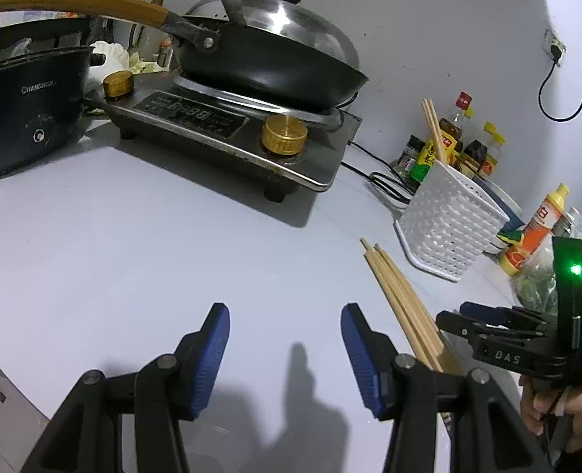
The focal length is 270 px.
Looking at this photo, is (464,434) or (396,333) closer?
(464,434)

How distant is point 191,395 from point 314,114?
33.8 cm

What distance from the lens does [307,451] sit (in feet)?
0.377

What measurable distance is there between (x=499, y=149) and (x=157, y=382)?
2.590 ft

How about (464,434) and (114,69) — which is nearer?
(464,434)

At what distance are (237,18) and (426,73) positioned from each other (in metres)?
0.531

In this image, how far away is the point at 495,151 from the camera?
0.520 metres

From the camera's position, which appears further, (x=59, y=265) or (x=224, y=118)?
(x=224, y=118)

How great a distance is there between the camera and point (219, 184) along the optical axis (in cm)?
28.8

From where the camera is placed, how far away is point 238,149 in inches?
8.96

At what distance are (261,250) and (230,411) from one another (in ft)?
0.455

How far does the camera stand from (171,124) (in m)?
0.229

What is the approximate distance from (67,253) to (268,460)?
197 millimetres

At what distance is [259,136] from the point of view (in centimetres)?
24.2

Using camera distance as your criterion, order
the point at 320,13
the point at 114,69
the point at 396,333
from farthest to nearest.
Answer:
the point at 320,13, the point at 114,69, the point at 396,333

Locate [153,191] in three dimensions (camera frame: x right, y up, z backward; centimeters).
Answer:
(-13.7, 4.5, -23.9)

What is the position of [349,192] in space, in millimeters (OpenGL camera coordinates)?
(89, 67, -397)

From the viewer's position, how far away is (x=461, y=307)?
25.1cm

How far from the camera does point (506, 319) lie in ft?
0.655

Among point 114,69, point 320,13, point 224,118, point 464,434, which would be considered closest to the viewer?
point 464,434

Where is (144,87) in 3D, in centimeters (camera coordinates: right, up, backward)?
(-18.3, 19.0, -26.1)

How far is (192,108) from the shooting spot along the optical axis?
25.0 cm

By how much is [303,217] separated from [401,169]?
398 millimetres
